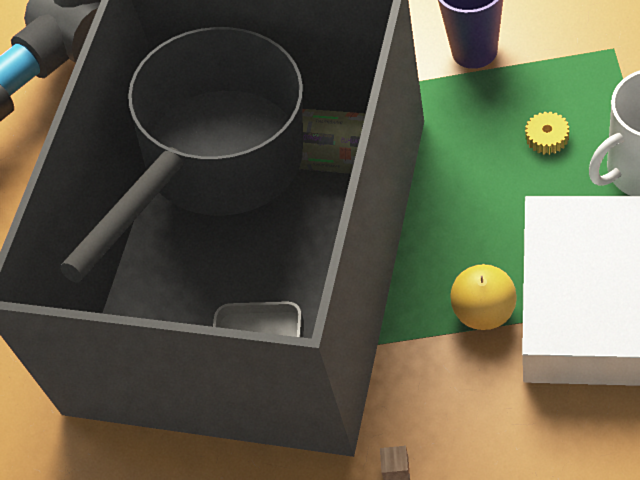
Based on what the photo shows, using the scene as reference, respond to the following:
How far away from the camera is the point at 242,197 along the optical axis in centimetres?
121.9

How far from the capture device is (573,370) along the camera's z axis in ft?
3.76

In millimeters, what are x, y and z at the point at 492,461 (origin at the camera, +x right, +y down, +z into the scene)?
(159, 204, 1141)

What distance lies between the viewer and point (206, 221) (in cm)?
133.3

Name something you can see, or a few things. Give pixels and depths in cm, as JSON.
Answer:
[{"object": "pot", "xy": [207, 116], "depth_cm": 130.7}, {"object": "gear", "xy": [547, 133], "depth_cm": 131.2}]

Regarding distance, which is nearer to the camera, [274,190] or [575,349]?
[575,349]

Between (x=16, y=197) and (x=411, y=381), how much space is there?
20.05 inches

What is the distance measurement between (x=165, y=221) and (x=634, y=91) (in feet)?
1.68

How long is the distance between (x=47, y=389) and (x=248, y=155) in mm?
295

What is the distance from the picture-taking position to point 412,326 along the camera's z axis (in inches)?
48.38

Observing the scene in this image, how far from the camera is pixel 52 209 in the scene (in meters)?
1.15

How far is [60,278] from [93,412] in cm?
13.7

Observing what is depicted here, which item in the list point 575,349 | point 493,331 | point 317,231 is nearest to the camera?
point 575,349

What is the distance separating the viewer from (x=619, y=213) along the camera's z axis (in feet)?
3.92

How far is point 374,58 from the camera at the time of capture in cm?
128.0

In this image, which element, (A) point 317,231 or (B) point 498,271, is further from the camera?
(A) point 317,231

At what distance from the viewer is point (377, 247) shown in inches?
46.24

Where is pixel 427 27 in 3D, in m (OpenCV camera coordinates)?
(0.125, -0.248, 1.441)
